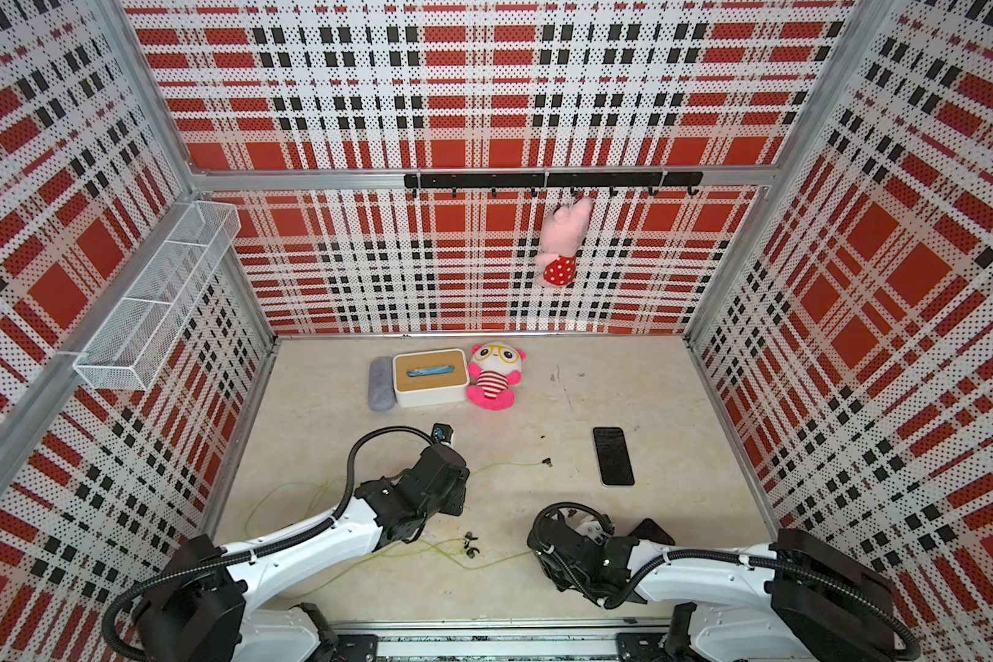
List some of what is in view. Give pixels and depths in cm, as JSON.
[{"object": "white-edged smartphone", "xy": [605, 438], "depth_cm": 99.4}, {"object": "white wire mesh basket", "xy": [128, 355], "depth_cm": 69.3}, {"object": "pink owl plush toy", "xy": [496, 367], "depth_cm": 108.1}, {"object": "black hook rail", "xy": [450, 181], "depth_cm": 90.1}, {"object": "pink pig plush hanging", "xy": [563, 228], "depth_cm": 92.7}, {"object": "grey oval pad", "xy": [382, 396], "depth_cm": 107.0}]
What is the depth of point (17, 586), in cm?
57.0
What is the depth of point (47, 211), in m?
0.616
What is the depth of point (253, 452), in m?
1.022
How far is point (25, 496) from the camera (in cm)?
58.1
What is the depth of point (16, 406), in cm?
56.7
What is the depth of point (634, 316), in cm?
124.8
